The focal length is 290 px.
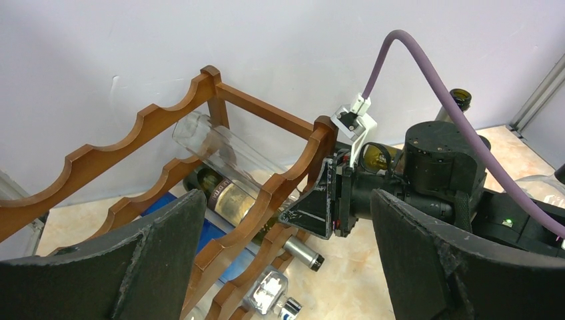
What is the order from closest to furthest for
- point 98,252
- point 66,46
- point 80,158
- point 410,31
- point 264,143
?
point 98,252, point 80,158, point 66,46, point 410,31, point 264,143

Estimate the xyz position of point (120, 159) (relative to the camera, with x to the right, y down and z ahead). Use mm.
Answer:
(-205, 0, 352)

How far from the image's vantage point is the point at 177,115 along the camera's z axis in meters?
0.416

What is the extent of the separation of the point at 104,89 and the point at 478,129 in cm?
88.4

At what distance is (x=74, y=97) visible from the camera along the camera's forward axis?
44.7 cm

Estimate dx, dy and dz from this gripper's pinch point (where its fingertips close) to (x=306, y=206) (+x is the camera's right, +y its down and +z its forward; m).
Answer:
(0.024, 0.040, 0.217)

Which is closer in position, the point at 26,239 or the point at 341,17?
the point at 341,17

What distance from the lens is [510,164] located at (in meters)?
0.682

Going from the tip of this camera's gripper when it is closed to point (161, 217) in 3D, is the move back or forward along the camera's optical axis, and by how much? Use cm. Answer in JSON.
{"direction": "back", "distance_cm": 4.5}

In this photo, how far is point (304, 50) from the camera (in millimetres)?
492

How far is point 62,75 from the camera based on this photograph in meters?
0.420

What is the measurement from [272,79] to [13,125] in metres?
0.424

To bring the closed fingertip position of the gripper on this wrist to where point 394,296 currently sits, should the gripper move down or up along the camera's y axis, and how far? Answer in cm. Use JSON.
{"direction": "down", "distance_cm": 3.7}

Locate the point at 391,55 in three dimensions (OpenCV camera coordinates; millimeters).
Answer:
(198, -199, 544)

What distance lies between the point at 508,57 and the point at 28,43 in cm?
86.6

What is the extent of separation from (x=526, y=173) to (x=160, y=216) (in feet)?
2.708

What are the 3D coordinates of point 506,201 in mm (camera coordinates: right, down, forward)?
(211, 40, 274)

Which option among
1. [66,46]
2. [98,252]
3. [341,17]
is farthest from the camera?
[341,17]

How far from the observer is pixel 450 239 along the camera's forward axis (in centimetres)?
8.4

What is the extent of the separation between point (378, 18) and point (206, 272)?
466 millimetres

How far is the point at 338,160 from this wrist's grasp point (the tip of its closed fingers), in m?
0.196

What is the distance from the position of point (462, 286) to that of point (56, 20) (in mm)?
502

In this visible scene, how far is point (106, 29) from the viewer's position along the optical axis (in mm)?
392

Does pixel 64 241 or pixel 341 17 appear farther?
pixel 64 241

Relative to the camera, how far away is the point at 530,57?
639mm

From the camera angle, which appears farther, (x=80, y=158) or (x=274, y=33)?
(x=274, y=33)

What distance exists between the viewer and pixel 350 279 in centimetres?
49.7
